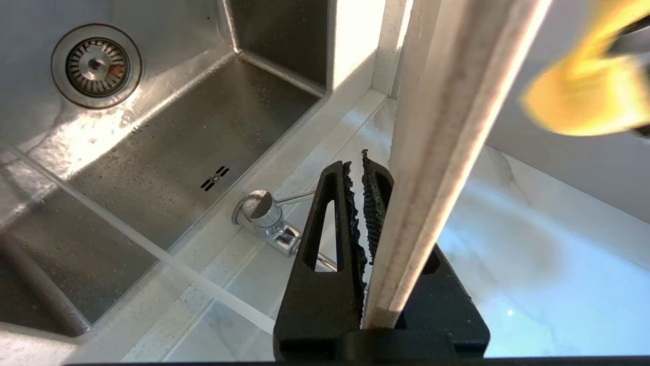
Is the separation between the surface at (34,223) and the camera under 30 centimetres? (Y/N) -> N.
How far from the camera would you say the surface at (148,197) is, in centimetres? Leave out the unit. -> 47.7
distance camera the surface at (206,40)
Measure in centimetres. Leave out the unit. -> 57.2
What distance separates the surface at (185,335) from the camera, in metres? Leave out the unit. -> 0.471
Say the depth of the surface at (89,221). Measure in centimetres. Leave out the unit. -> 45.1
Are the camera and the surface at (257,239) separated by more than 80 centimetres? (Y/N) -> N.
